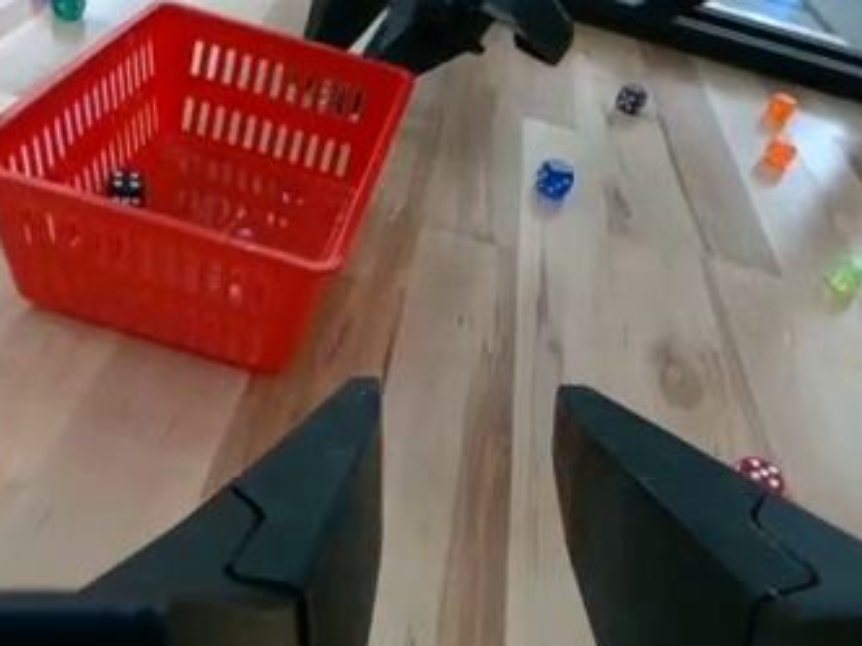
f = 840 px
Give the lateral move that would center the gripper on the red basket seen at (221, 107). 0.086 m left.
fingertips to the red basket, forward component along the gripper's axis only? 0.274 m.
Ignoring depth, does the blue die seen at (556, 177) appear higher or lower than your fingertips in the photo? Higher.
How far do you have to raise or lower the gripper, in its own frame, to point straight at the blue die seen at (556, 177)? 0.035 m down.
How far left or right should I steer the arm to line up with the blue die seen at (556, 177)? 0.069 m right.
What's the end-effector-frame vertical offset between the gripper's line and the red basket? 0.004 m up.
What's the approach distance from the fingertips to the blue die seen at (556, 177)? 0.312 m.
